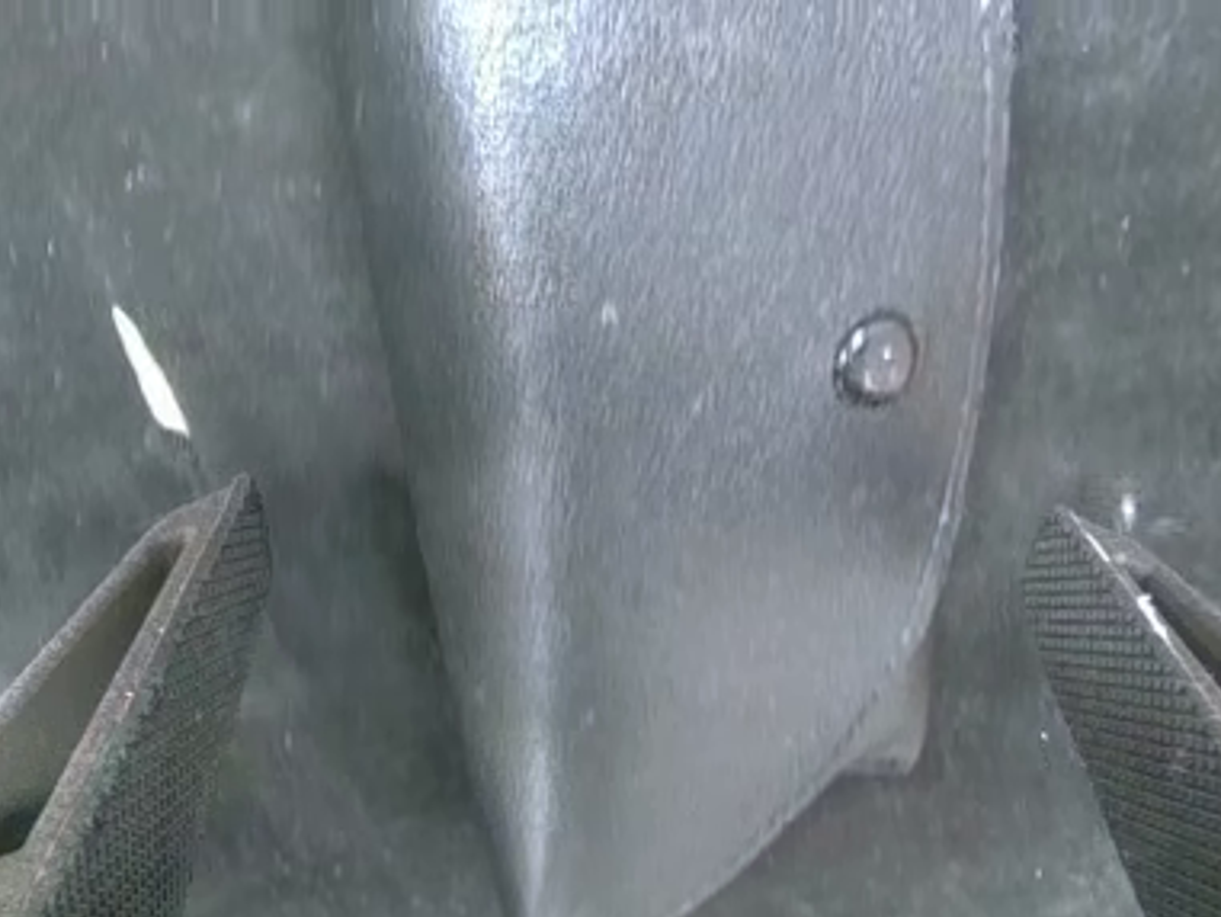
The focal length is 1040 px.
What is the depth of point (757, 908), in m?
0.20
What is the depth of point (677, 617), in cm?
12.0
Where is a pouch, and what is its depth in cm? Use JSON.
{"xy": [671, 383], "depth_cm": 10.6}
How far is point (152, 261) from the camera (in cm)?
12.5
